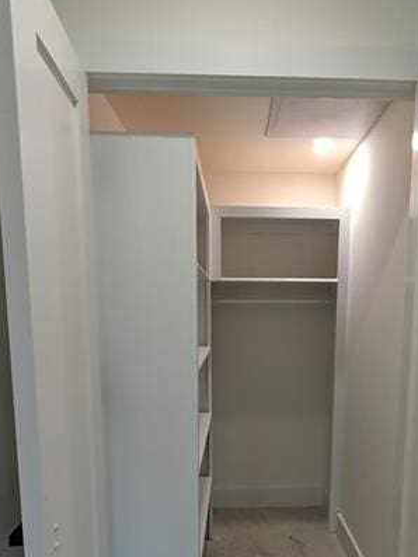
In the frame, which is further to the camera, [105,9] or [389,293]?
[389,293]

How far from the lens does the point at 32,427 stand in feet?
2.83

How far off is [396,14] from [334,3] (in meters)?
0.20

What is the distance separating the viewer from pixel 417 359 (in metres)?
1.22

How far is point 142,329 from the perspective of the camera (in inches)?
62.1

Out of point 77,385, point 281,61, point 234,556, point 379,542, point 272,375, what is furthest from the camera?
point 272,375

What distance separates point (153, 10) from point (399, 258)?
1.27m

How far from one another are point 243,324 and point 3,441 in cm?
215

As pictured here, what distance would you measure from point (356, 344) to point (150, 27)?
1.80 m

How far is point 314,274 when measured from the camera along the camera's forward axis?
313cm

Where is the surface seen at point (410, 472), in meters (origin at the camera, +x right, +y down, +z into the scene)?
(0.61, 0.59, 1.21)

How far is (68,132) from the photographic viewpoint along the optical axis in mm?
1294

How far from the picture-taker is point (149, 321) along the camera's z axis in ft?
5.17

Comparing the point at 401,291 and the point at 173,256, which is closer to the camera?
the point at 173,256

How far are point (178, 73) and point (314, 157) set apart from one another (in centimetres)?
164

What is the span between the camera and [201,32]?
1.55 metres

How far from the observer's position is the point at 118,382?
157cm

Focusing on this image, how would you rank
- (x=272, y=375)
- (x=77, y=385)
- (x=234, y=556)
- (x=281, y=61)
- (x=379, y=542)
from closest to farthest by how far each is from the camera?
(x=77, y=385)
(x=281, y=61)
(x=379, y=542)
(x=234, y=556)
(x=272, y=375)

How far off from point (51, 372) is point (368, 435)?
179 centimetres

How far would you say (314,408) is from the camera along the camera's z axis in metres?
3.03

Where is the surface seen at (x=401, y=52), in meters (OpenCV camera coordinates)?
(0.62, -0.69, 1.52)

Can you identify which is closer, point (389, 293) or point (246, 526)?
point (389, 293)

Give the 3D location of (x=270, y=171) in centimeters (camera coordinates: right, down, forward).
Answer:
(44, -69, 325)
